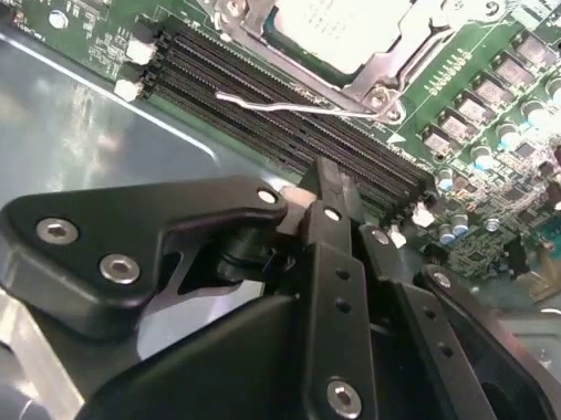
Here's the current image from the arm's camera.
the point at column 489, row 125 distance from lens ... 19.2 centimetres
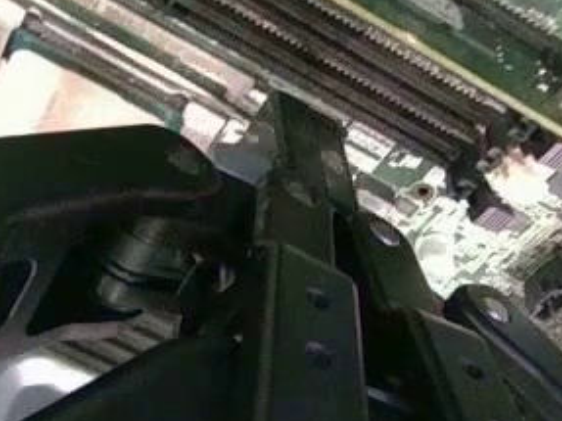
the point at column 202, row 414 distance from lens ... 7.9 centimetres
